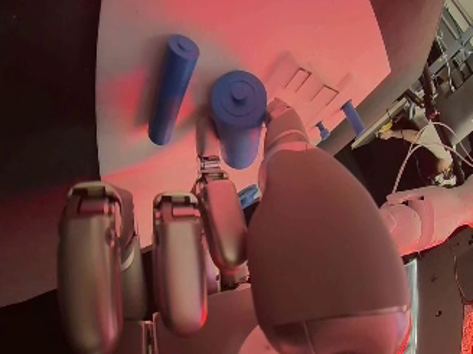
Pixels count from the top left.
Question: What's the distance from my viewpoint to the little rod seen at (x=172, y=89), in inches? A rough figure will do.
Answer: 3 in

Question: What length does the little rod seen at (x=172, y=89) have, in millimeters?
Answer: 49 mm

